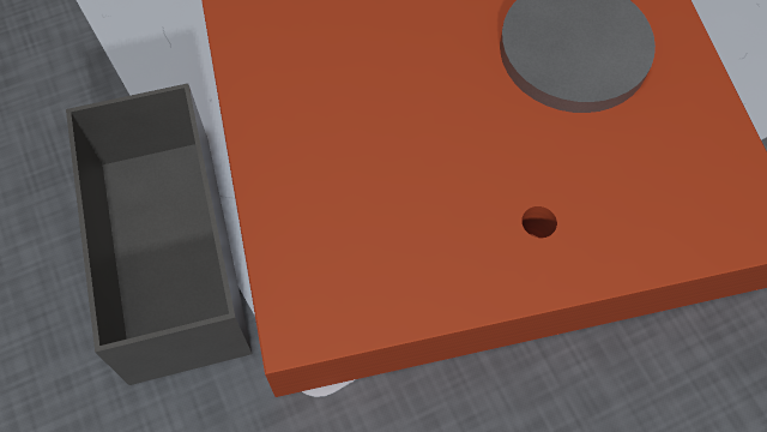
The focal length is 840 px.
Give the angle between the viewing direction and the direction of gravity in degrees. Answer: 26
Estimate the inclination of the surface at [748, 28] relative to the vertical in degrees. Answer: 90
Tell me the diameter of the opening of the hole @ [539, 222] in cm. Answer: 1.2
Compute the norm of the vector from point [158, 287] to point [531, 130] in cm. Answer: 14.1
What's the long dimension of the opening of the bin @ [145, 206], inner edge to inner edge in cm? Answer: 8.4
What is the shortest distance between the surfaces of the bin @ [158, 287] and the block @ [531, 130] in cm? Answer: 0.5
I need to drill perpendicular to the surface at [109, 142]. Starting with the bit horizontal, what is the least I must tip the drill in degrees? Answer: 0
